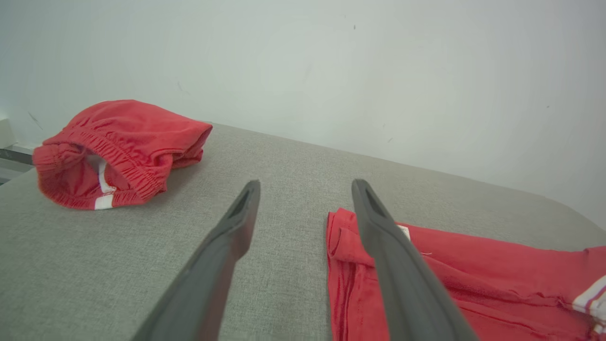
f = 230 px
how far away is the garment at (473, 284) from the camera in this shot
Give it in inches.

8.3 in

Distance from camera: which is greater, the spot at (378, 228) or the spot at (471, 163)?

The spot at (471, 163)

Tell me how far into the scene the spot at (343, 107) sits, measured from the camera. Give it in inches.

23.3 in

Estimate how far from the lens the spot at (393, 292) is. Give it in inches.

2.5 in

